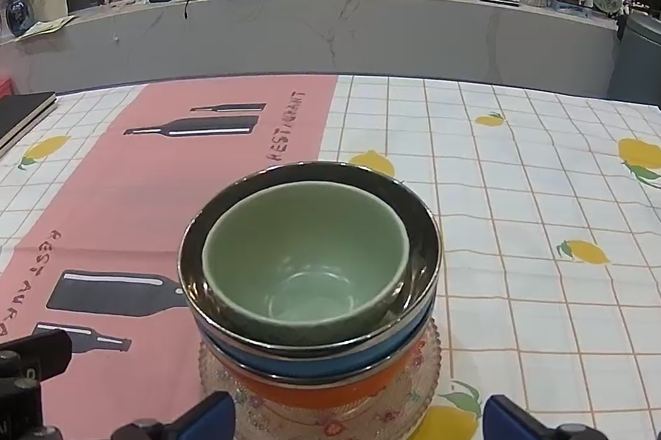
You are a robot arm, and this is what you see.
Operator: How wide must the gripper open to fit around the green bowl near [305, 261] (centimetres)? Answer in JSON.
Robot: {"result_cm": 10.0}
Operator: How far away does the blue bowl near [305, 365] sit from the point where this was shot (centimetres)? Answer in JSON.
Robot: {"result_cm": 20.2}
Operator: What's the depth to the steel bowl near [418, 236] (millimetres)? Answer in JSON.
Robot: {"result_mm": 234}
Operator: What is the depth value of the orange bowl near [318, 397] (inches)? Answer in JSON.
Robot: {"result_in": 8.9}
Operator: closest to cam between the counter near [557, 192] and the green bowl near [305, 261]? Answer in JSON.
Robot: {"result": "green bowl"}
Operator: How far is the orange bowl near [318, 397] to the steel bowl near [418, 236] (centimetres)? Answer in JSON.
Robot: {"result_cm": 9.3}
